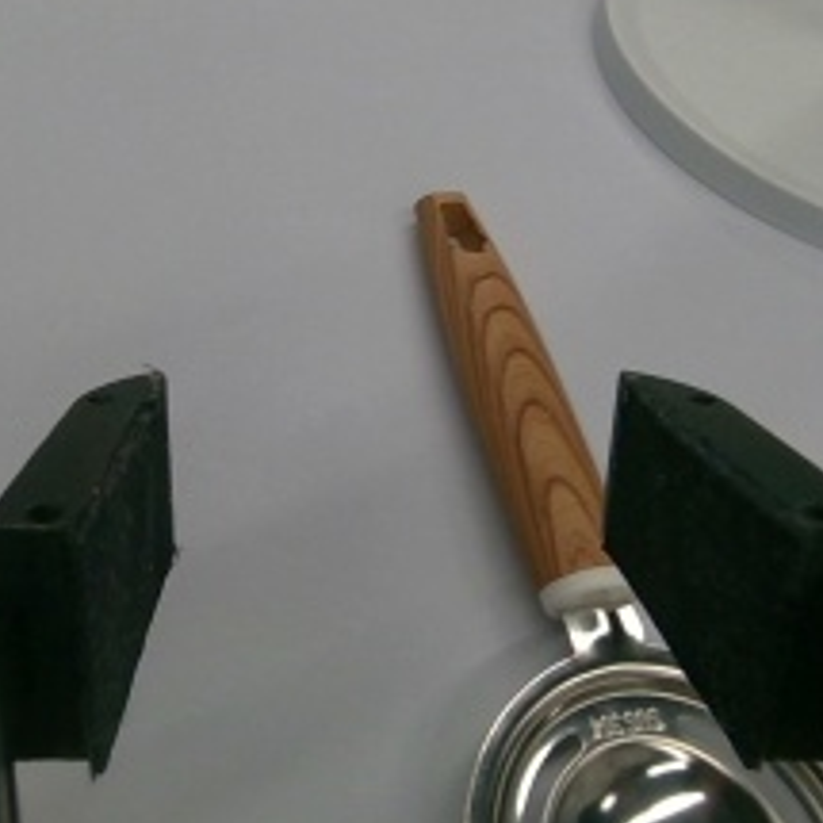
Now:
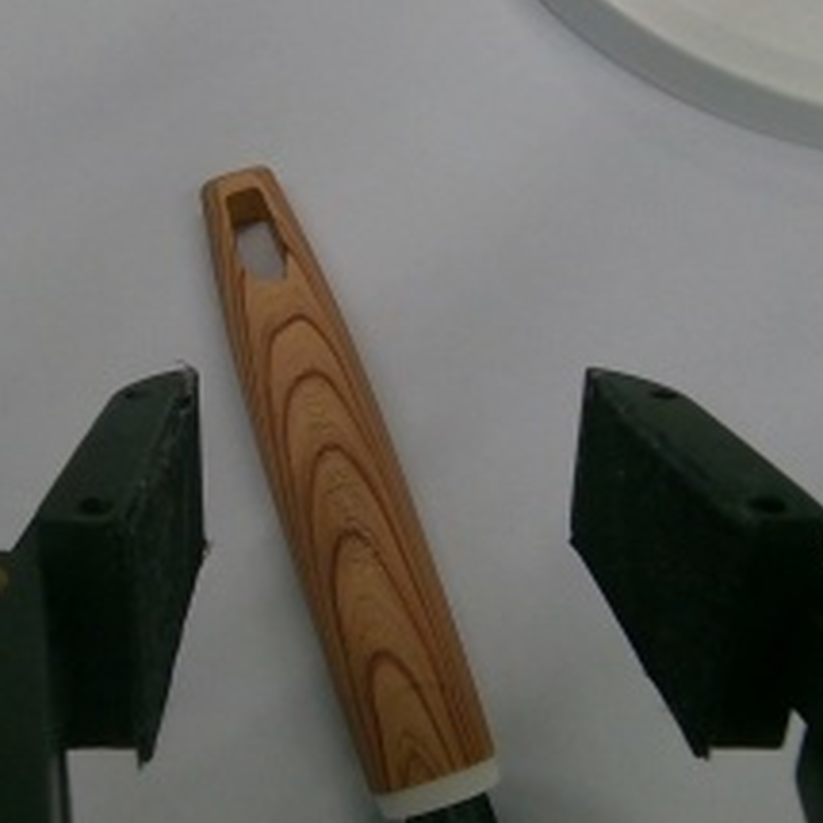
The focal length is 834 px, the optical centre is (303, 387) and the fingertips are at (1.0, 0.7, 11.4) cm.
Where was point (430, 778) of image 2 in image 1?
[589, 567]
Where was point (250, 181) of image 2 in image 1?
[456, 199]
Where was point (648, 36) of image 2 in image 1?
[736, 167]
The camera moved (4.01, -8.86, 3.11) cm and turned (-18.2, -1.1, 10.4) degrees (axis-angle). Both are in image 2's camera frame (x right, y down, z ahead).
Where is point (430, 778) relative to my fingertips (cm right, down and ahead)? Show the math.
In image 1: (589, 567)
Lens distortion: small
With the camera's turn undone = (589, 567) rotated by (18.2, 1.1, -10.4) degrees = (609, 245)
Parallax in y = 245 - 778 = -533 px
Pixels from centre = 245 - 387 = -142 px
Depth = (focal length * move down - pixels from centre * move ahead) / parallax = (834 * (-8.86) - (-142) * 3.11) / (-533) = (-7389.24 - (-441.62)) / (-533) = -6947.62 / (-533) = 13.0 cm
Right of the camera = (x - centre x) * depth / focal length = (430 - 303) * 13.0 / 834 = 2.0 cm
Down from the camera = (y - centre y) * depth / focal length = (778 - 387) * 13.0 / 834 = 6.1 cm
From the fingertips = (right, down, depth) - fingertips = (2.0, 6.1, 13.0) - (1.0, 0.7, 11.4) = (1.0, 5.4, 1.6) cm
Between the fingers? no
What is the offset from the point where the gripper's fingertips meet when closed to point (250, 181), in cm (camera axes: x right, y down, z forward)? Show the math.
In image 1: (456, 199)
Lens distortion: small
With the camera's turn undone = (456, 199) rotated by (18.2, 1.1, -10.4) degrees = (427, -144)
Parallax in y = -144 - 181 = -325 px
Pixels from centre = -144 - 387 = -531 px
Depth = (focal length * move down - pixels from centre * move ahead) / parallax = (834 * (-8.86) - (-531) * 3.11) / (-325) = (-7389.24 - (-1651.41)) / (-325) = -5737.83 / (-325) = 17.7 cm
Right of the camera = (x - centre x) * depth / focal length = (250 - 303) * 17.7 / 834 = -1.1 cm
Down from the camera = (y - centre y) * depth / focal length = (181 - 387) * 17.7 / 834 = -4.4 cm
From the fingertips = (right, down, depth) - fingertips = (-1.1, -4.4, 17.7) - (1.0, 0.7, 11.4) = (-2.1, -5.1, 6.3) cm
Between the fingers? no
